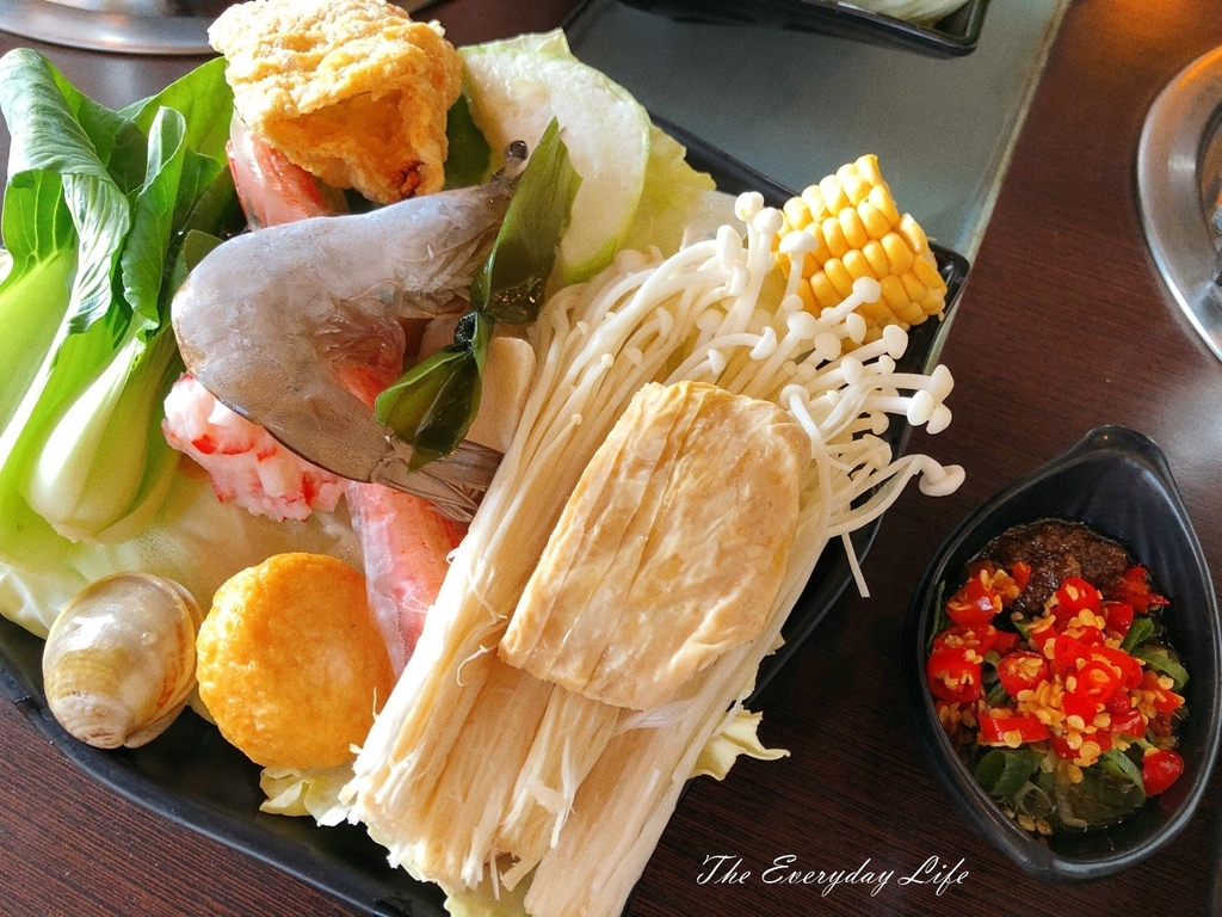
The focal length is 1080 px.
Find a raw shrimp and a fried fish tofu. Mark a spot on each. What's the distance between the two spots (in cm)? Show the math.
Raw shrimp: pixel (329, 307), depth ≈ 21.3 cm
Fried fish tofu: pixel (665, 547), depth ≈ 19.3 cm
Gap in the image plane ≈ 7.9 cm
Depth gap = 21.3 - 19.3 = 2.0 cm
Straight-line distance = √(gap in the image plane² + depth gap²) = √(7.9² + 2.0²) = 8.1 cm
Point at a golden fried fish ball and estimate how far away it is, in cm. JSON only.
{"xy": [294, 662], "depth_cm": 20.4}
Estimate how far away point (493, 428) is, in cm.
22.0
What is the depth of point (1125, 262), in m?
0.309
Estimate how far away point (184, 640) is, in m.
0.214
